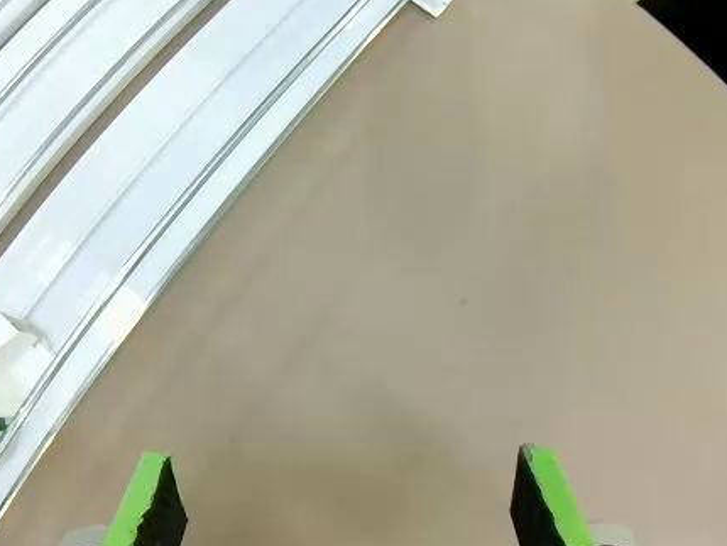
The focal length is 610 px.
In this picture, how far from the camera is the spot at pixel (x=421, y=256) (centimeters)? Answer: Maybe 27.0 centimeters.
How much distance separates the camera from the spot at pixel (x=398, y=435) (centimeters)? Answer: It's 25.4 centimeters away.
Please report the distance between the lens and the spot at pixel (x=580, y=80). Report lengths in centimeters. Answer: 30.4 centimeters.
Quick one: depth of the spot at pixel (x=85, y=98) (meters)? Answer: Depth: 0.253 meters.
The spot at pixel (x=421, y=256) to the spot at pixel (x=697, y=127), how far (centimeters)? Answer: Somewhere around 18.9 centimeters.
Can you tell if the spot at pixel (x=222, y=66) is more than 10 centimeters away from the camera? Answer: Yes.
